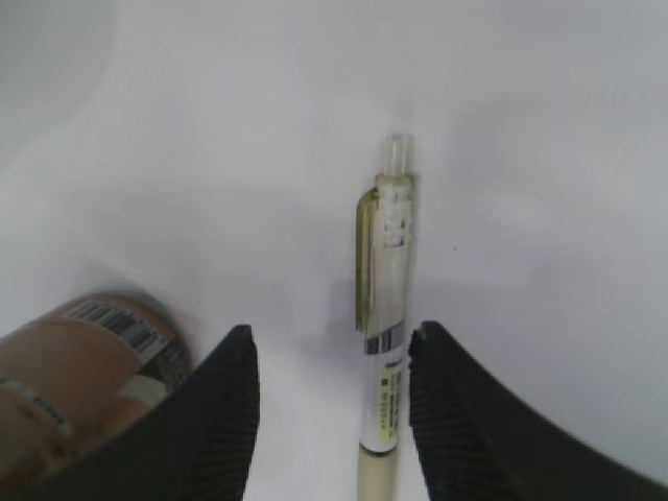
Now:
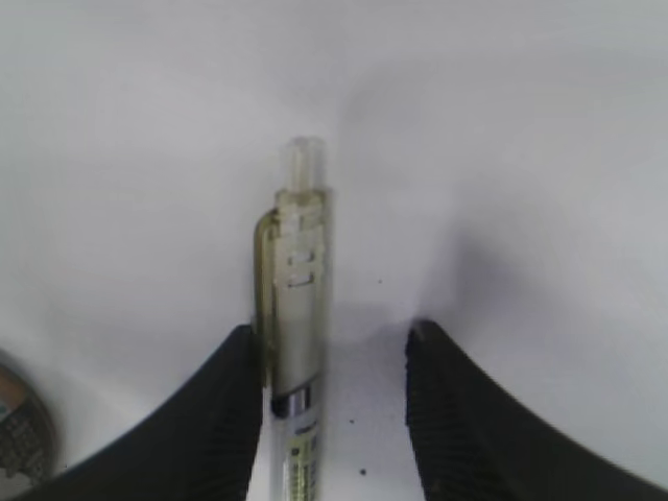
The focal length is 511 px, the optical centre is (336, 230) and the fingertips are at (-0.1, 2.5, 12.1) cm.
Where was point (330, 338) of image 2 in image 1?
[412, 294]
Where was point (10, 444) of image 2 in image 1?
[168, 367]
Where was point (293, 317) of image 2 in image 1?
[385, 273]
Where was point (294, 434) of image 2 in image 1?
[384, 367]
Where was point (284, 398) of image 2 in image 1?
[375, 338]
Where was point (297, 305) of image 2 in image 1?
[389, 263]
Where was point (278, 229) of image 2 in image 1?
[376, 203]
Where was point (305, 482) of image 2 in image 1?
[391, 409]
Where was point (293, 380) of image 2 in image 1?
[382, 324]
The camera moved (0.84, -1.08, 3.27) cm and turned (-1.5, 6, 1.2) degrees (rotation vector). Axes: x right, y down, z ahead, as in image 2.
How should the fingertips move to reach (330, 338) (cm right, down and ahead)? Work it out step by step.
In image 1: (412, 294)
Lens distortion: small
With the camera's turn undone = (412, 294) rotated by (1.5, -6, -1.2) degrees = (359, 279)
Disparity in y = 279 - 338 = -59 px
Pixels from centre = 279 - 230 = 49 px
Depth = (focal length · move down - pixels from centre · move ahead) / disparity = (511 · (-1.08) - 49 · 3.27) / (-59) = (-551.88 - 160.23) / (-59) = -712.11 / (-59) = 12.1 cm
Right of the camera = (x - centre x) · depth / focal length = (330 - 336) · 12.1 / 511 = -0.1 cm
Down from the camera = (y - centre y) · depth / focal length = (338 - 230) · 12.1 / 511 = 2.6 cm
Offset = (right, down, depth) - fingertips = (-0.1, 2.6, 12.1) - (-0.1, 2.5, 12.1) = (0.0, 0.1, 0.0) cm
Between the fingers? yes
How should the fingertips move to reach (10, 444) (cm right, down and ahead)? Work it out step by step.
In image 1: (168, 367)
Lens distortion: small
With the camera's turn undone = (168, 367) rotated by (1.5, -6, -1.2) degrees = (111, 362)
Disparity in x = 111 - 10 = 101 px
Pixels from centre = 111 - 336 = -225 px
Depth = (focal length · move right - pixels from centre · move ahead) / disparity = (511 · 0.84 - (-225) · 3.27) / 101 = (429.24 - (-735.75)) / 101 = 1164.99 / 101 = 11.5 cm
Right of the camera = (x - centre x) · depth / focal length = (10 - 336) · 11.5 / 511 = -7.3 cm
Down from the camera = (y - centre y) · depth / focal length = (444 - 230) · 11.5 / 511 = 4.8 cm
Offset = (right, down, depth) - fingertips = (-7.3, 4.8, 11.5) - (-0.1, 2.5, 12.1) = (-7.2, 2.3, -0.6) cm
Between the fingers? no
